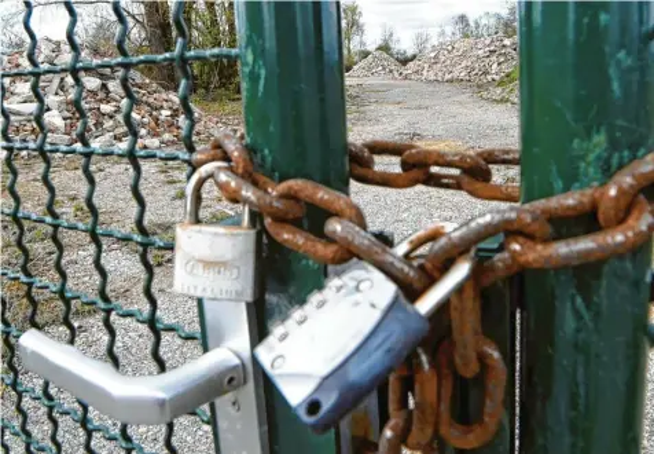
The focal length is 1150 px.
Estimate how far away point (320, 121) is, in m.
0.60
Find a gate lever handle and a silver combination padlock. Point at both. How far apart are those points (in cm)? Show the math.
Gate lever handle: pixel (131, 390), depth: about 60.9 cm
Silver combination padlock: pixel (348, 340), depth: about 59.0 cm
Difference across the image: about 11.8 cm
Depth difference = 60.9 - 59.0 = 1.9 cm
Total distance = sqrt(difference across the image^2 + depth difference^2) = sqrt(11.8^2 + 1.9^2) = 12.0 cm
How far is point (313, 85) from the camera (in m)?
0.60
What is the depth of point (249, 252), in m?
0.61
